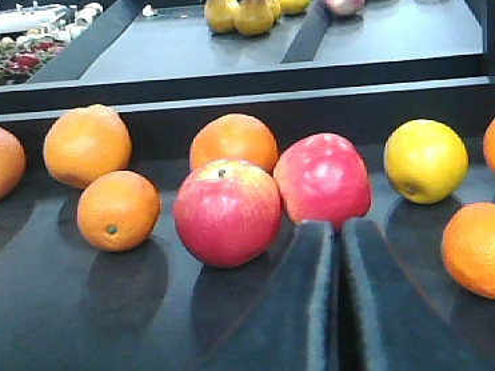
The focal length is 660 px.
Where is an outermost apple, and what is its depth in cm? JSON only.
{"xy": [226, 211], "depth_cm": 56.8}
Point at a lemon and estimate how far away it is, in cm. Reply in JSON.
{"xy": [424, 158], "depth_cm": 64.0}
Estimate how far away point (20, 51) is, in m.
1.269
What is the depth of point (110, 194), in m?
0.631
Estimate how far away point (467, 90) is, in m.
0.790
